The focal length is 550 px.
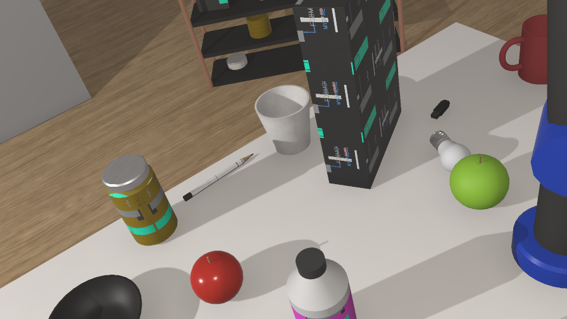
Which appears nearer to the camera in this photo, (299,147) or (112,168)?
(112,168)

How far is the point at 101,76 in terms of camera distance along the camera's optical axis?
2.53 meters

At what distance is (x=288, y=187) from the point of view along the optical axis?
83.3 centimetres

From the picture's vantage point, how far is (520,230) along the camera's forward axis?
647 millimetres

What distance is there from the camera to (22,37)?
2125 mm

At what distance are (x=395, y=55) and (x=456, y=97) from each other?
15.0 cm

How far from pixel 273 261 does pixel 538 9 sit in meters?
1.94

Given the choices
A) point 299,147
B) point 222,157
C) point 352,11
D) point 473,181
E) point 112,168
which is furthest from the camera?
point 222,157

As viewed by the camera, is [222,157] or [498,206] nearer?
[498,206]

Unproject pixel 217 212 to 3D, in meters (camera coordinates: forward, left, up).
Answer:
(0.825, 0.100, -0.080)

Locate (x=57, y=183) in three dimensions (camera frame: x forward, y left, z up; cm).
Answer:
(199.4, 82.5, -8.9)

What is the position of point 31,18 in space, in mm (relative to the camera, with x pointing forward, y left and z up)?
(2110, 976, 545)

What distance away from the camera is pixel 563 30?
44.6 cm

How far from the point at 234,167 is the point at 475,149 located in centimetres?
37.4

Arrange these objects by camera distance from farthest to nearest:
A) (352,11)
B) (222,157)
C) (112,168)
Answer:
(222,157)
(112,168)
(352,11)

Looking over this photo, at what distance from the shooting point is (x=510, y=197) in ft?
2.40

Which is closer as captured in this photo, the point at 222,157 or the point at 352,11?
the point at 352,11

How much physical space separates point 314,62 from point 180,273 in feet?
1.11

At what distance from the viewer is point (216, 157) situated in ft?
6.29

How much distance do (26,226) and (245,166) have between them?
4.197 ft

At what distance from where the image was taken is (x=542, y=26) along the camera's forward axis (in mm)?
890

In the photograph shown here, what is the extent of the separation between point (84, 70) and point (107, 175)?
2056mm

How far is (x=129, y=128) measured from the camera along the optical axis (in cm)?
216.4
